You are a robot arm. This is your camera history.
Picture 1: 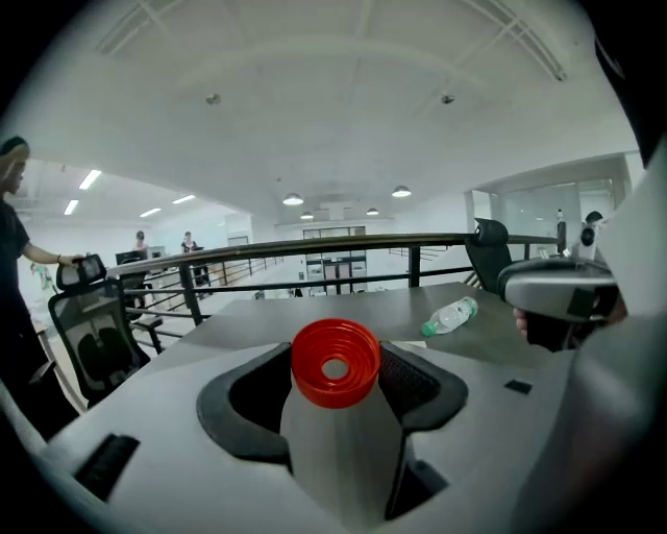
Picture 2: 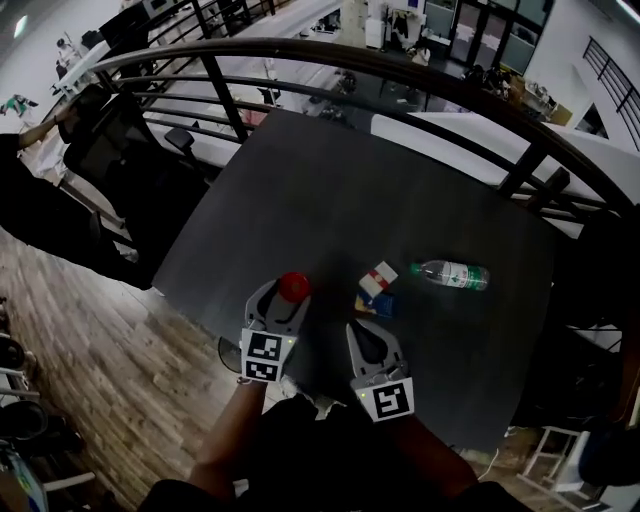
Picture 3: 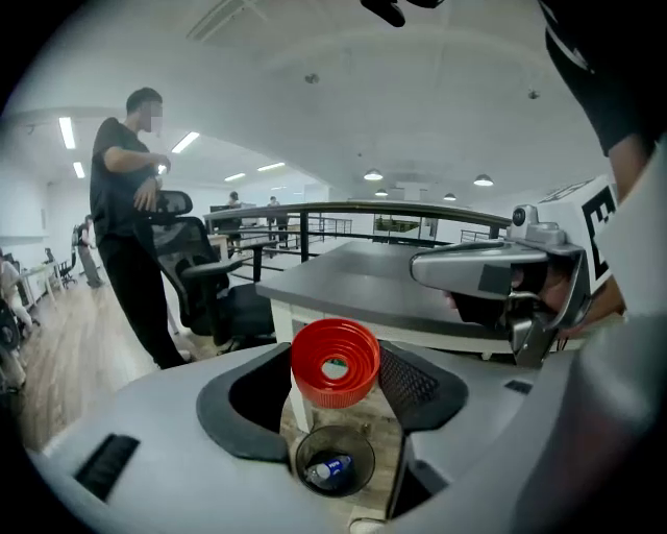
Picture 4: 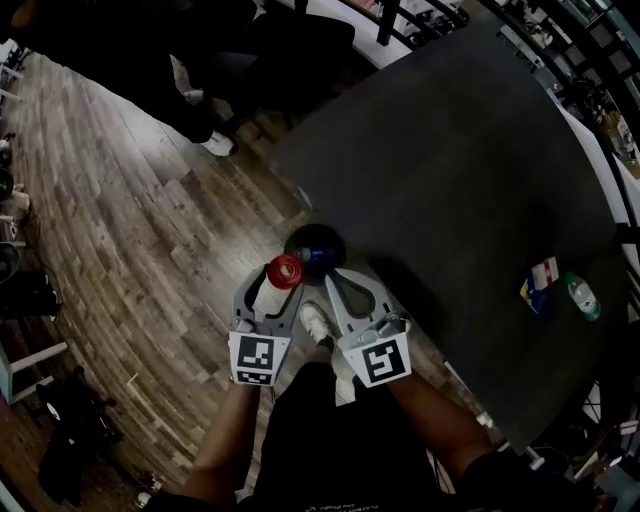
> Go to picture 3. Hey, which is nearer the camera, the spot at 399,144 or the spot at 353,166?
the spot at 399,144
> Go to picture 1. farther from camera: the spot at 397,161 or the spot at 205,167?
the spot at 397,161
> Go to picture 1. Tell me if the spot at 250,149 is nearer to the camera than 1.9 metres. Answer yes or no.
no
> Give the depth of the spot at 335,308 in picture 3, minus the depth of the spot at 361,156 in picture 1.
-3.70 metres
